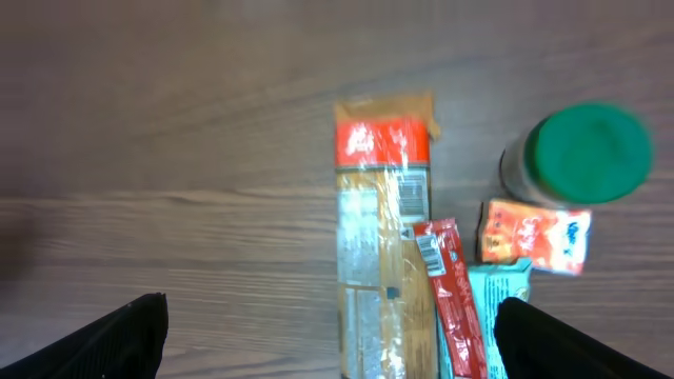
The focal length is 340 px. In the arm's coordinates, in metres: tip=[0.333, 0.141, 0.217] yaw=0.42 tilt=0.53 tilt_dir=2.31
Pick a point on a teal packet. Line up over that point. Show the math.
Teal packet: at (488, 299)
Where the gripper would land: (376, 246)
Error right in the image ≈ 0.087 m
Error up in the image ≈ -0.039 m
Image right, in the arm's axes = (cos(yaw), sin(yaw)) = (cos(0.42), sin(0.42)) = (0.913, 0.408)
Image up, in the arm's axes = (-sin(yaw), cos(yaw)) = (-0.408, 0.913)
Move = error right × image right + error up × image up = 0.087 × (0.913, 0.408) + (-0.039) × (-0.408, 0.913) = (0.095, 0.000) m
Goal = tip + move = (0.333, 0.141) + (0.095, 0.000) = (0.428, 0.141) m
Distance to move = √(0.095² + 0.000²) = 0.095 m
Lined up before the move (within 0.02 m)? 0.095 ≥ 0.02, so no
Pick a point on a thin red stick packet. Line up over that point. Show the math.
Thin red stick packet: at (452, 295)
Where the gripper would land: (376, 246)
Error right in the image ≈ 0.060 m
Error up in the image ≈ -0.035 m
Image right, in the arm's axes = (cos(yaw), sin(yaw)) = (cos(0.42), sin(0.42)) = (0.913, 0.408)
Image up, in the arm's axes = (-sin(yaw), cos(yaw)) = (-0.408, 0.913)
Move = error right × image right + error up × image up = 0.060 × (0.913, 0.408) + (-0.035) × (-0.408, 0.913) = (0.069, -0.007) m
Goal = tip + move = (0.333, 0.141) + (0.069, -0.007) = (0.402, 0.134) m
Distance to move = √(0.069² + (-0.007)²) = 0.069 m
Lined up before the move (within 0.02 m)? 0.069 ≥ 0.02, so no
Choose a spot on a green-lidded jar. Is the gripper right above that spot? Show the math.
Green-lidded jar: at (585, 153)
Where the gripper would land: (376, 246)
Error right in the image ≈ 0.134 m
Error up in the image ≈ 0.067 m
Image right, in the arm's axes = (cos(yaw), sin(yaw)) = (cos(0.42), sin(0.42)) = (0.913, 0.408)
Image up, in the arm's axes = (-sin(yaw), cos(yaw)) = (-0.408, 0.913)
Move = error right × image right + error up × image up = 0.134 × (0.913, 0.408) + 0.067 × (-0.408, 0.913) = (0.095, 0.116) m
Goal = tip + move = (0.333, 0.141) + (0.095, 0.116) = (0.428, 0.257) m
Distance to move = √(0.095² + 0.116²) = 0.150 m
Lined up (within 0.02 m)? 0.150 ≥ 0.02, so no
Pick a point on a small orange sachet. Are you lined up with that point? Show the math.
Small orange sachet: at (536, 237)
Where the gripper would land: (376, 246)
Error right in the image ≈ 0.126 m
Error up in the image ≈ 0.010 m
Image right, in the arm's axes = (cos(yaw), sin(yaw)) = (cos(0.42), sin(0.42)) = (0.913, 0.408)
Image up, in the arm's axes = (-sin(yaw), cos(yaw)) = (-0.408, 0.913)
Move = error right × image right + error up × image up = 0.126 × (0.913, 0.408) + 0.010 × (-0.408, 0.913) = (0.111, 0.061) m
Goal = tip + move = (0.333, 0.141) + (0.111, 0.061) = (0.444, 0.202) m
Distance to move = √(0.111² + 0.061²) = 0.127 m
Lined up (within 0.02 m)? 0.127 ≥ 0.02, so no
